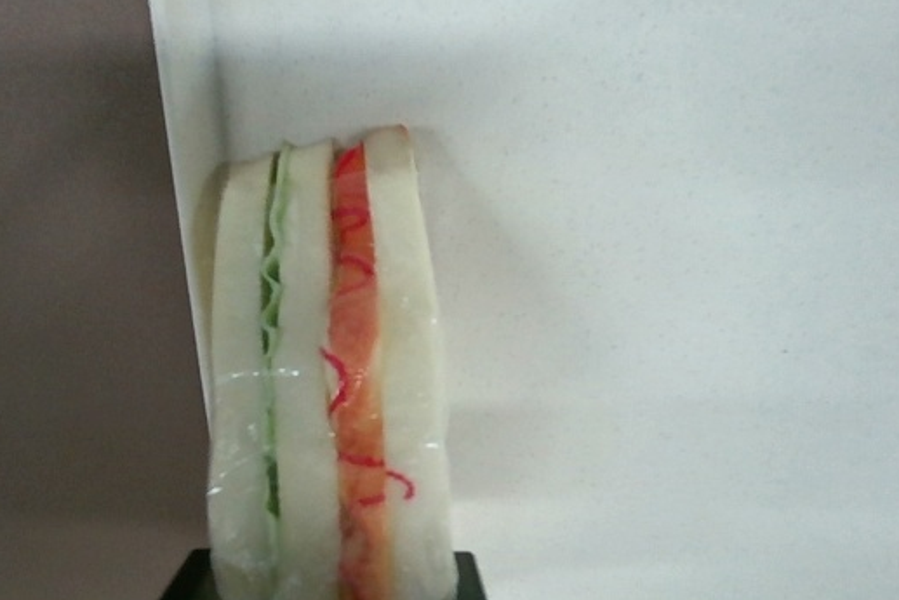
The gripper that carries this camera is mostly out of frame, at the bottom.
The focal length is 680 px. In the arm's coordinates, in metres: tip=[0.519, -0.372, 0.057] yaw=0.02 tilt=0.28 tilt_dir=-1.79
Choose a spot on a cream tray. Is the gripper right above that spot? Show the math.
Cream tray: pixel (609, 284)
Spot straight below the gripper: (335, 579)
Gap right in the image: about 0.070 m
Gap up in the image: about 0.058 m
Image right, in the arm's axes = (cos(yaw), sin(yaw)) = (cos(0.02), sin(0.02)) = (1.000, 0.020)
Image up, in the arm's axes = (-sin(yaw), cos(yaw)) = (-0.020, 1.000)
Move = gap right * image right + gap up * image up = 0.070 * (1.000, 0.020) + 0.058 * (-0.020, 1.000) = (0.069, 0.059) m
Target = tip + move = (0.519, -0.372) + (0.069, 0.059) = (0.588, -0.313) m
Distance to move = sqrt(0.069^2 + 0.059^2) = 0.091 m
Lined up (within 0.02 m)? 0.091 >= 0.02, so no
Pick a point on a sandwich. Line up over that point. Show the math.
Sandwich: pixel (329, 425)
Spot straight below the gripper: (335, 579)
Gap right in the image: about 0.002 m
Gap up in the image: about 0.048 m
Image right, in the arm's axes = (cos(yaw), sin(yaw)) = (cos(0.02), sin(0.02)) = (1.000, 0.020)
Image up, in the arm's axes = (-sin(yaw), cos(yaw)) = (-0.020, 1.000)
Move = gap right * image right + gap up * image up = 0.002 * (1.000, 0.020) + 0.048 * (-0.020, 1.000) = (0.001, 0.048) m
Target = tip + move = (0.519, -0.372) + (0.001, 0.048) = (0.520, -0.324) m
Distance to move = sqrt(0.001^2 + 0.048^2) = 0.048 m
Already lined up (within 0.02 m)? 0.048 >= 0.02, so no
